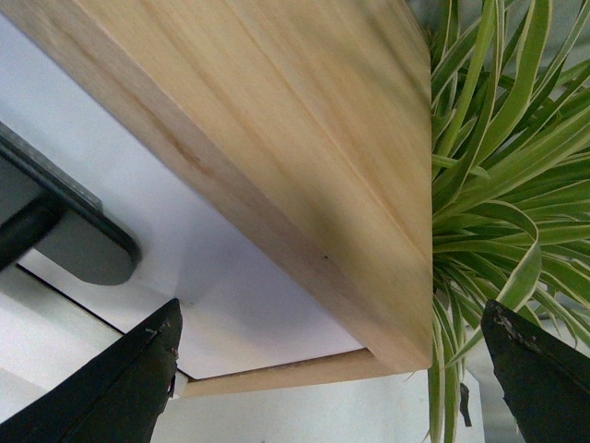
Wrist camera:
The light-wood box at column 303, row 157 is how far from the camera? Report lengths in cm. Answer: 8.1
distance the light-wood box at column 303, row 157 and the spot at pixel column 129, row 381
Report lengths in cm. Answer: 5.8
How far is the spot at pixel column 564, row 368 from where the picture was taken? Report lengths in cm. Answer: 7.3
Please tell me whether the spot at pixel column 377, row 222 or the spot at pixel column 62, row 113 is farther from the camera. Answer: spot at pixel column 377, row 222
In terms of depth, which comes first from the camera: the spot at pixel column 486, row 333 or the spot at pixel column 129, row 381? Answer: spot at pixel column 129, row 381
